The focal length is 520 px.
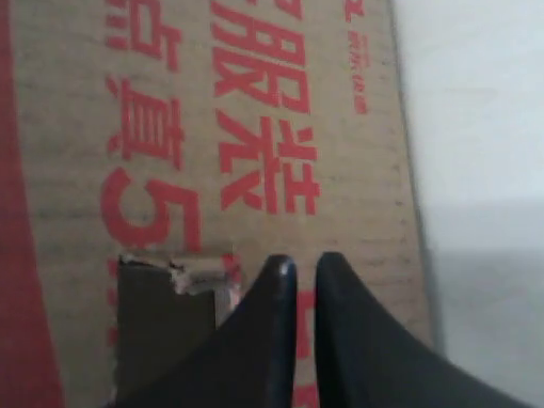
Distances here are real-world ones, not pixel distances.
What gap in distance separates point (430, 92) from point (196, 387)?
0.531 ft

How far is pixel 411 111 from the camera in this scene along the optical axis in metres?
0.20

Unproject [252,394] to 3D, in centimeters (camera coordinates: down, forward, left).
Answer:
(2.2, 6.3, 0.2)

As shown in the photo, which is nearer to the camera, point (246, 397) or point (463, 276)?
point (246, 397)

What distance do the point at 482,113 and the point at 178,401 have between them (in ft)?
0.51

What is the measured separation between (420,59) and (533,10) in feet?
0.14

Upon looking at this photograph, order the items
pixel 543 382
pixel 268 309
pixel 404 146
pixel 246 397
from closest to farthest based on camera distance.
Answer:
pixel 246 397 → pixel 268 309 → pixel 543 382 → pixel 404 146

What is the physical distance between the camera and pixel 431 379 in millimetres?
68

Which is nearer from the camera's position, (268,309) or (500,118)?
(268,309)

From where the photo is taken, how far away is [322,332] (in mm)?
101

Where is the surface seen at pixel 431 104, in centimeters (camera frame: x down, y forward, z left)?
(-3.8, 19.6, -6.0)

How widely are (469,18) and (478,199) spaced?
6.5cm

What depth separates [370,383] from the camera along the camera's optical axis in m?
0.07

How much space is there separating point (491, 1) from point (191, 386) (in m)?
0.17

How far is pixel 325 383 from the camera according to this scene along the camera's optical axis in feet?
0.33

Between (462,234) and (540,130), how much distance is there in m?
0.04

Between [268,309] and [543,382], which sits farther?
[543,382]

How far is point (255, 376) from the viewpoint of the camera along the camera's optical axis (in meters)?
0.07

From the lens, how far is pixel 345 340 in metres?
0.08

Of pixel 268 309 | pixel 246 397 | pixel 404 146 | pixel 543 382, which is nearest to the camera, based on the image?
pixel 246 397

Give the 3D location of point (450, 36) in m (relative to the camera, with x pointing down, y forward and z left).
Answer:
(-0.062, 0.191, -0.066)

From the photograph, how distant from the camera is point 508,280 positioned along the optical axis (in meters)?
0.17

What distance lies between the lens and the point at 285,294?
9.6 cm
